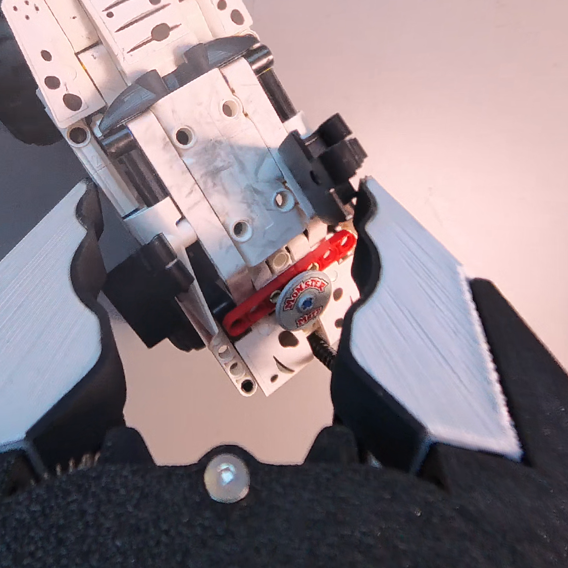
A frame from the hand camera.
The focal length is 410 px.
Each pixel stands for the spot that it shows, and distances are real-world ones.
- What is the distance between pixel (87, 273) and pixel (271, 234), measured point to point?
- 5.6 cm.
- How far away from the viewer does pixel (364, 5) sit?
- 21.7 cm.
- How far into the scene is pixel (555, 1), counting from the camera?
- 25.3 cm.
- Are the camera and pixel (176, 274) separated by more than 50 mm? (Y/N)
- Y.
